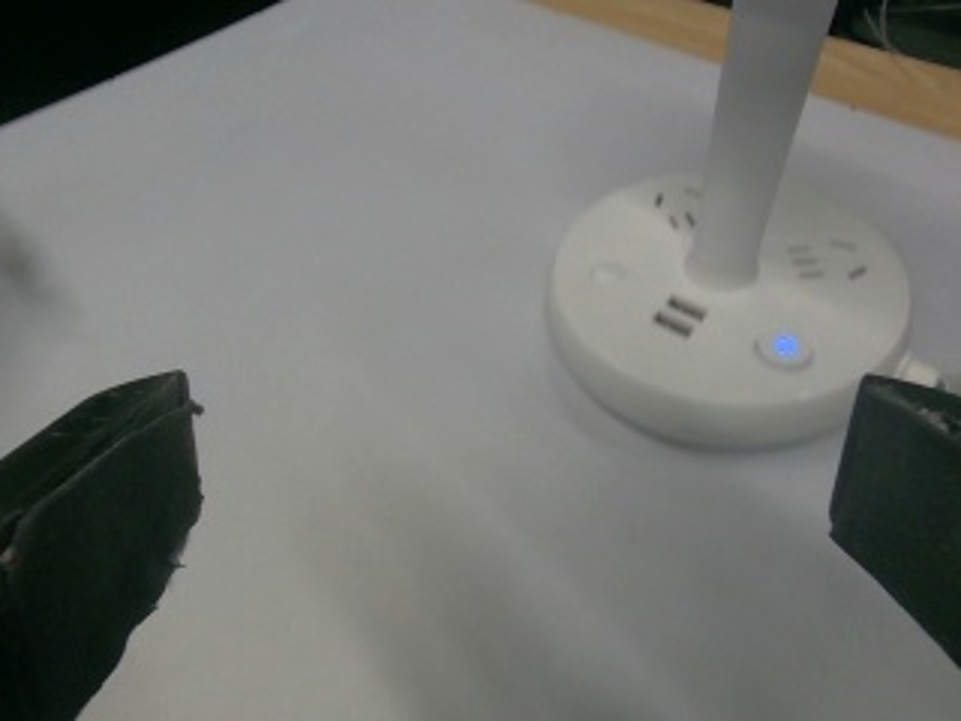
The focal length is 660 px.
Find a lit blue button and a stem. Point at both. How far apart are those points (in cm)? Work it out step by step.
Lit blue button: pixel (785, 343), depth ≈ 19.9 cm
Stem: pixel (755, 136), depth ≈ 17.7 cm
Gap in the image plane ≈ 5.9 cm
Depth gap = 19.9 − 17.7 = 2.2 cm
Distance = √(gap in the image plane² + depth gap²) = √(5.9² + 2.2²) = 6.3 cm
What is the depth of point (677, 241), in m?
0.235
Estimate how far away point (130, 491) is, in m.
0.071
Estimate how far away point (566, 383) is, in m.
0.240
